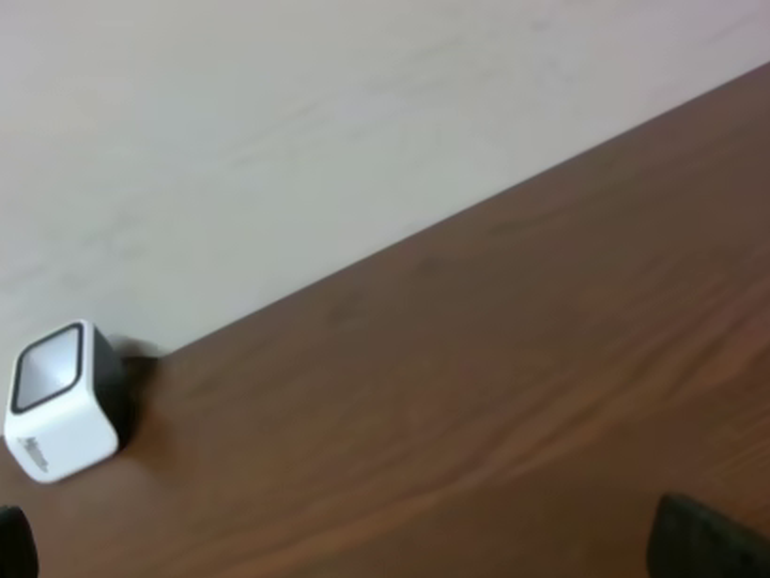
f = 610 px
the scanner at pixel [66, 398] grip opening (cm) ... 11.9
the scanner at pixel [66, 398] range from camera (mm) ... 487
